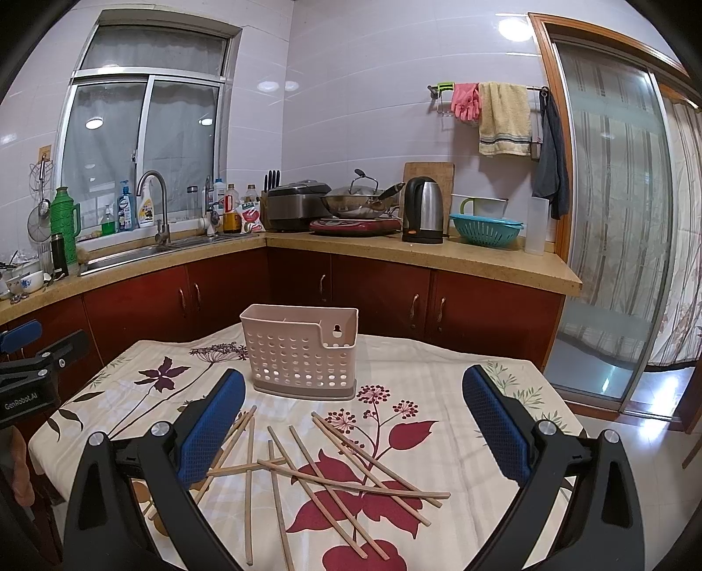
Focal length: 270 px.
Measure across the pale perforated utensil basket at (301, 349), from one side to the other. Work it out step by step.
Real size ≈ 15.7 cm
Edge pixels: (296, 397), (300, 306)
Size in pixels = √((300 − 296)² + (397 − 306)²) = 91 px
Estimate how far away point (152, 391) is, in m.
0.395
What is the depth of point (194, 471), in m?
0.062
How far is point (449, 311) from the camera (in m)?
0.720
